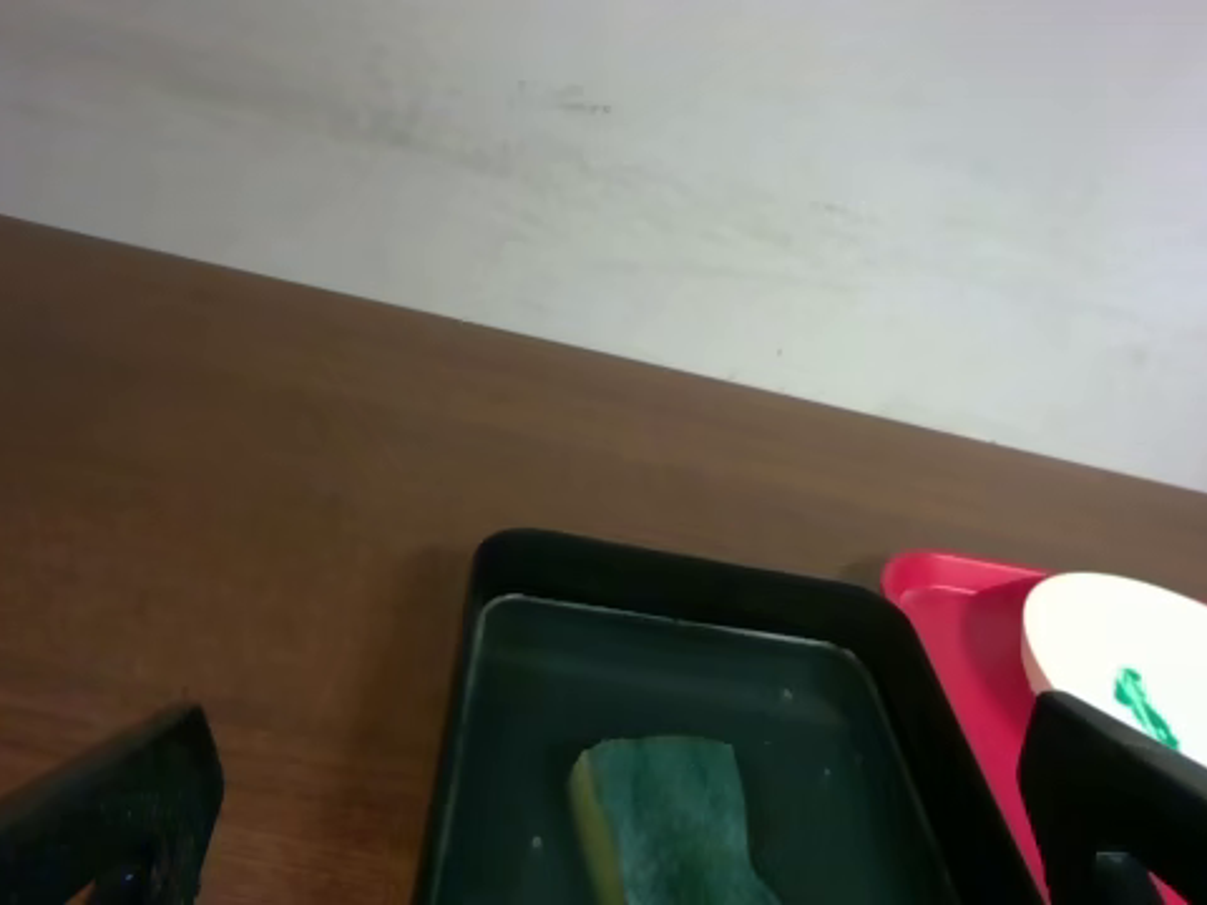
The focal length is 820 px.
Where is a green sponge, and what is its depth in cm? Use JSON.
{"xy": [655, 788], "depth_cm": 26.6}
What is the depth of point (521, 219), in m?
0.58
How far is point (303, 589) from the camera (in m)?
0.34
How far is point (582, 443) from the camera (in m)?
0.50
